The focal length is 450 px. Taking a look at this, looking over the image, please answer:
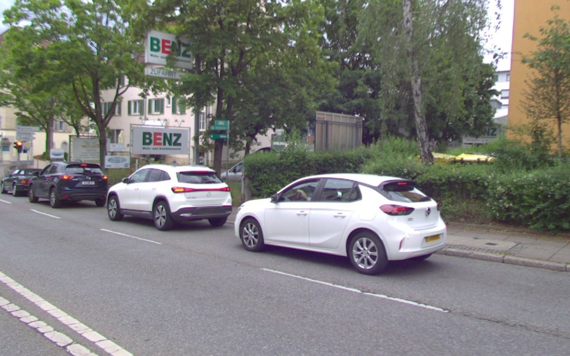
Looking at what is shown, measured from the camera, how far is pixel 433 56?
1109cm

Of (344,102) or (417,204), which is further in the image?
(344,102)

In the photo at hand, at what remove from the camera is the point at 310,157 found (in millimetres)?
16835

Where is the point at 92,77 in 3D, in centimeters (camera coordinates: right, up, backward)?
(-1075, 550, -2514)

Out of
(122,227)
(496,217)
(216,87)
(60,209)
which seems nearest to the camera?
(496,217)

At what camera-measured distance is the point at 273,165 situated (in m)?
15.6

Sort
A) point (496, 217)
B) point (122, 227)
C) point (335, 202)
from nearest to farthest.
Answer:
point (335, 202), point (496, 217), point (122, 227)

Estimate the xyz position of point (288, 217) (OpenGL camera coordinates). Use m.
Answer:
(0.06, -0.64, -7.59)

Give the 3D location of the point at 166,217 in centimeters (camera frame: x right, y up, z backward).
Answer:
(-278, -89, -1073)

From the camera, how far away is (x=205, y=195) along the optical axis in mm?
11054

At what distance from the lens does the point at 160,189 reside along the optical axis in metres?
11.0

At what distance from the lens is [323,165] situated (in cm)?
1791

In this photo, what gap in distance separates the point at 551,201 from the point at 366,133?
60.0ft

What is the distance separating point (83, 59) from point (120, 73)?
13.4 feet

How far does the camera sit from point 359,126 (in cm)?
2276

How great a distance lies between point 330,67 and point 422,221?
14.6 m

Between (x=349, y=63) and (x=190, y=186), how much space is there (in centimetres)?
1881

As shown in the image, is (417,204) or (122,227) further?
(122,227)

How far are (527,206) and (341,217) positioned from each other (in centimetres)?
462

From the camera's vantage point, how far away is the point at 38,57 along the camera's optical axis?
21918mm

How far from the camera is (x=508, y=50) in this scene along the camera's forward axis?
1177 cm

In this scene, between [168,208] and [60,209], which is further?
[60,209]

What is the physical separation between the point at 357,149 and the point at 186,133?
18.5 m
